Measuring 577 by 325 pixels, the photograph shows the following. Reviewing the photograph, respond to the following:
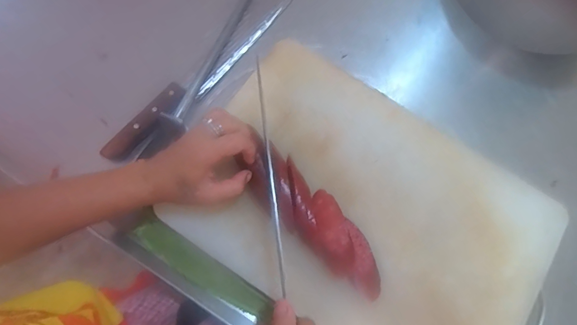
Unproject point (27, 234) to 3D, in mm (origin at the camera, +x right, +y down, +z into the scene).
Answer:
(-248, 69, 333)

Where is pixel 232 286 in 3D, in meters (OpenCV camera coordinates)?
(-0.070, 0.154, 0.434)

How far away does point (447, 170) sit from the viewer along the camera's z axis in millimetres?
453

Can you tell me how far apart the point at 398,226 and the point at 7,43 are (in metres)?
0.61

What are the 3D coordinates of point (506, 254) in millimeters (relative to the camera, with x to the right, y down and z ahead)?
(264, 112, 423)

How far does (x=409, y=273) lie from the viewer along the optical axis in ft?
1.36

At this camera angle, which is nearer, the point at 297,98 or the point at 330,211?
the point at 330,211

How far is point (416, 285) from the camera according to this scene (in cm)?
41.3

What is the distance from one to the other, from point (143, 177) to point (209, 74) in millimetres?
194

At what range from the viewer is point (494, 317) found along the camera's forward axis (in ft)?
1.35

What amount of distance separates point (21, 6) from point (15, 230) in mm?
387

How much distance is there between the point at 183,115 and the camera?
464 mm

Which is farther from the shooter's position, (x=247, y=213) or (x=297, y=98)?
(x=297, y=98)

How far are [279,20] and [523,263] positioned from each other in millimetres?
462

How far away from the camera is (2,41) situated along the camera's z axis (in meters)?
0.51

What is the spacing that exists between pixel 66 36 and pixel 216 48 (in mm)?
230

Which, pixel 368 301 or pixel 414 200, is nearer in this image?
pixel 368 301

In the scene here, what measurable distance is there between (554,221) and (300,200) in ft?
1.03

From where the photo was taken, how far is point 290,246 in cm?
40.5

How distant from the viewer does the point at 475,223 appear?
432 mm

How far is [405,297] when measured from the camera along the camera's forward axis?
1.343 ft
